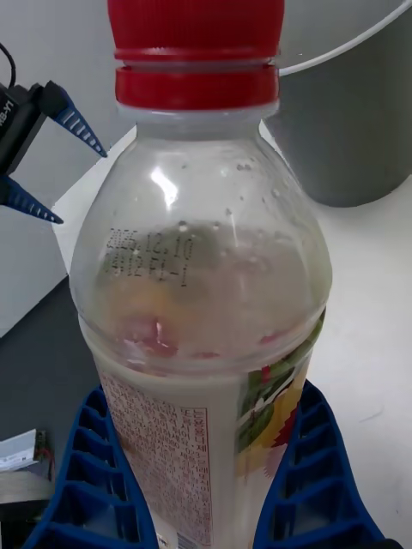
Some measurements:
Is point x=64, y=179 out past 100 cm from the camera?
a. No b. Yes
b.
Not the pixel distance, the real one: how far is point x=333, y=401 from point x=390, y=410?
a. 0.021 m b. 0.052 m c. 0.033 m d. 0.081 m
b.
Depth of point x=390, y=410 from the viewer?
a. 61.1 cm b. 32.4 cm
b.
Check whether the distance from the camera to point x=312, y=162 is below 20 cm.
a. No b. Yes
a.
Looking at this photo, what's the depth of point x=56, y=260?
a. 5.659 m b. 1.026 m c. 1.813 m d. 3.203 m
c.
